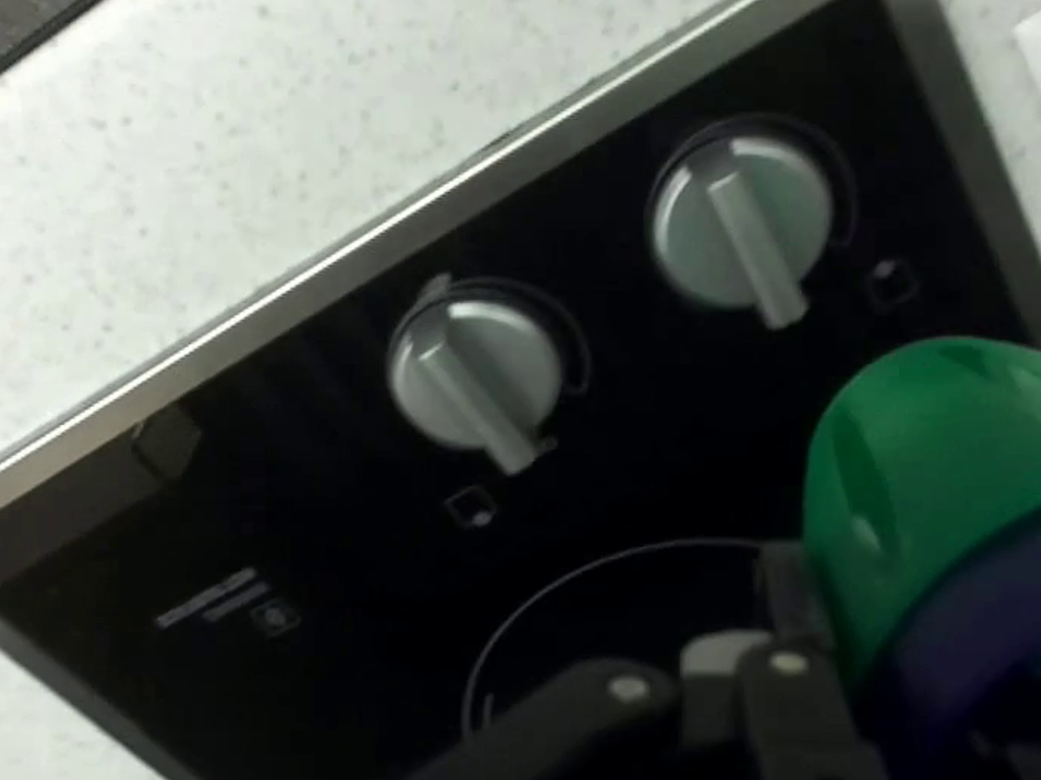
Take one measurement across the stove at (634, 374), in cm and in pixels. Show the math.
Real size ≈ 30.0 cm
Endpoints: (91, 718), (993, 148)
Size in pixels = √((993 − 91)² + (718 − 148)²) = 1067 px
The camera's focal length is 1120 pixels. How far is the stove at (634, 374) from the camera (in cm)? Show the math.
Distance = focal length × real size ÷ size in pixels = 1120 × 30.0 ÷ 1067 = 31.5 cm
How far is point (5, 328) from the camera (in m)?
0.274
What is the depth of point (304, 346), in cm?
27.6
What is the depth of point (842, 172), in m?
0.262
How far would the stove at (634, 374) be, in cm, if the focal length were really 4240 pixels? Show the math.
Distance = focal length × real size ÷ size in pixels = 4240 × 30.0 ÷ 1067 = 119.2 cm
